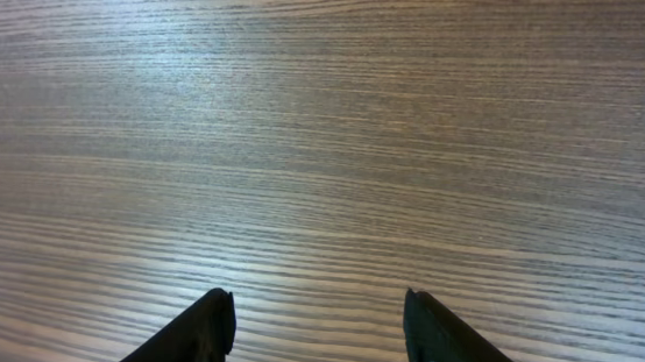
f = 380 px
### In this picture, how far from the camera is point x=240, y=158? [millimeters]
About 221 mm

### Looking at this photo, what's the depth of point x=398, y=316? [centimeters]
About 21.9 cm

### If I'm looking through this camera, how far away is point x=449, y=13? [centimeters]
About 17.6 cm

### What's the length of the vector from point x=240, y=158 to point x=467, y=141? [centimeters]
About 12.5 cm

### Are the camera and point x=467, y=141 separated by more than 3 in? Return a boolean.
True

